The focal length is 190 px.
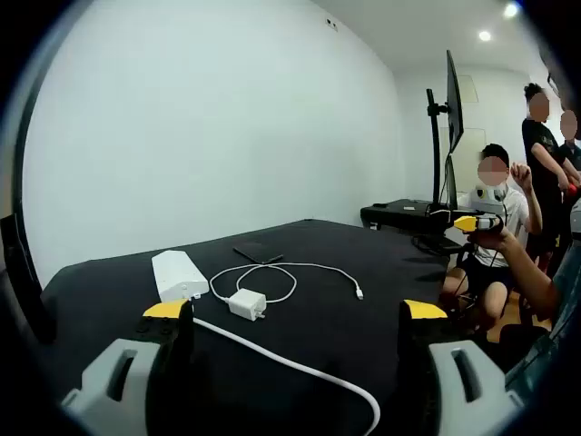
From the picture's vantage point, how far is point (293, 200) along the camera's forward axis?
92.5cm

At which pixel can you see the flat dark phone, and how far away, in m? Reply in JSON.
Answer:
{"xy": [258, 256], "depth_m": 0.506}

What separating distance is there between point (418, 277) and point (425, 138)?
2.223 metres

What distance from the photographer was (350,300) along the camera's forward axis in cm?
31.0

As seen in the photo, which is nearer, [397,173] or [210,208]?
[210,208]

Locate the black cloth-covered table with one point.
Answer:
(109, 282)

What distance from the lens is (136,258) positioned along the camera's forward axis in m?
0.444

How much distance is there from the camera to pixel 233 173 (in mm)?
704

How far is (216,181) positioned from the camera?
2.166 ft

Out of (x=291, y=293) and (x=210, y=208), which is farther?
(x=210, y=208)

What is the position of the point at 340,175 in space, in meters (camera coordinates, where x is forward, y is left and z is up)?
(1.156, -0.287, 0.269)

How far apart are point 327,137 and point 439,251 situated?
851mm

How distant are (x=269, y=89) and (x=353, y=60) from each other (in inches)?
42.11

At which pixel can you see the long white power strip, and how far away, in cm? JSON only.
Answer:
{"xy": [179, 274], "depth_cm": 32.1}

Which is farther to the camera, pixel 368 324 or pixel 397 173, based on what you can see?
pixel 397 173

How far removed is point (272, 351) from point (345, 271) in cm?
27.2

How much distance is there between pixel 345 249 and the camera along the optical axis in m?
0.566

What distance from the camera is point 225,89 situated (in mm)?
605

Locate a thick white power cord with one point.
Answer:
(300, 368)

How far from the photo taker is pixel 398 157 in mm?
1849

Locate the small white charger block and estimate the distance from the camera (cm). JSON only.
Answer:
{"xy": [247, 302], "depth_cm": 26.5}

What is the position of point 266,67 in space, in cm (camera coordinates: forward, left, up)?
(70.0, 13.8, 72.7)
